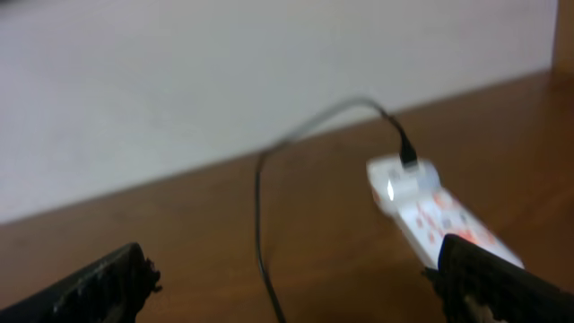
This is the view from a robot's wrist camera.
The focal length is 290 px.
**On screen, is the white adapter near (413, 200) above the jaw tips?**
Yes.

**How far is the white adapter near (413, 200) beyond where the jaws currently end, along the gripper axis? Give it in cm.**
It's 19.7 cm.

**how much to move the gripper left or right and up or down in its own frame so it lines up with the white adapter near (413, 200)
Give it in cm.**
Move the gripper 13.9 cm right and 9.9 cm down.

